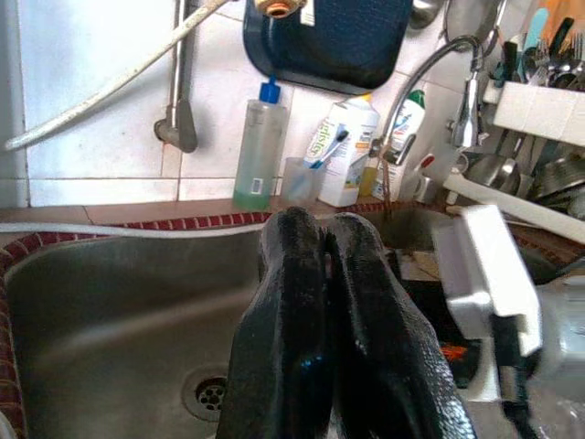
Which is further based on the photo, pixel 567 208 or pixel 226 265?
pixel 567 208

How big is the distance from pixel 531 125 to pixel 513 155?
0.112 metres

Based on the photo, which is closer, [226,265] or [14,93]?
[14,93]

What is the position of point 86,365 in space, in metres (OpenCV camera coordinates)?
(-0.245, 0.170, 0.434)

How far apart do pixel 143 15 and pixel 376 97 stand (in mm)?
474

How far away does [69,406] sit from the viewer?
38.9 centimetres

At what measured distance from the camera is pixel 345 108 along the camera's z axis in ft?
2.117

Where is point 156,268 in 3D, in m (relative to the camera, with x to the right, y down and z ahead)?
(-0.182, 0.063, 0.488)

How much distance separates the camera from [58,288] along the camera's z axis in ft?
1.343

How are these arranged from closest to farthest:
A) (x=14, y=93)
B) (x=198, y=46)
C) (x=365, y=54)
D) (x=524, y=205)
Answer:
(x=14, y=93) < (x=198, y=46) < (x=365, y=54) < (x=524, y=205)

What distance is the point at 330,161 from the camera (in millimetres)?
683

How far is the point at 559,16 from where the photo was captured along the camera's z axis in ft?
2.869

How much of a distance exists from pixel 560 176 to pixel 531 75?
0.238m

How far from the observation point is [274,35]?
1.680 feet

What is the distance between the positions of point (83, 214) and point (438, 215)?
0.743 metres

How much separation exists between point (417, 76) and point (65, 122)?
24.34 inches

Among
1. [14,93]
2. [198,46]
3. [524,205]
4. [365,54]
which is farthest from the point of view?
[524,205]

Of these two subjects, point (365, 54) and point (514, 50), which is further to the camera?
point (514, 50)

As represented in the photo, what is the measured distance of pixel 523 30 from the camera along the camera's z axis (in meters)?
0.936

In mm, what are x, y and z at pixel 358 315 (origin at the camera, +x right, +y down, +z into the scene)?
(11, 16, 64)

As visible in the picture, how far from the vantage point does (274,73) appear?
562mm

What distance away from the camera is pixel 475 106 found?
628mm
